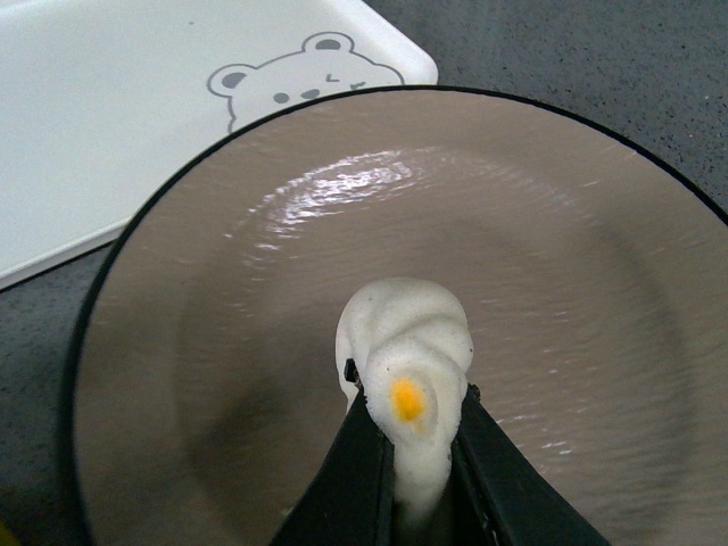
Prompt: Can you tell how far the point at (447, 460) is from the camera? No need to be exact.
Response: About 7 cm

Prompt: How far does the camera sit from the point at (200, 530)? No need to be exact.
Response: About 12 cm

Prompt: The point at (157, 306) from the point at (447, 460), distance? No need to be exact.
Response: About 11 cm

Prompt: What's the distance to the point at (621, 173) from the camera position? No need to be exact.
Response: About 18 cm

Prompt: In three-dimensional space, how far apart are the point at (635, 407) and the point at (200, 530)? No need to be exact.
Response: About 13 cm

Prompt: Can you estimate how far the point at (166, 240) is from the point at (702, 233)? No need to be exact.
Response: About 19 cm

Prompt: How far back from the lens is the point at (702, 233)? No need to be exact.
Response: About 16 cm

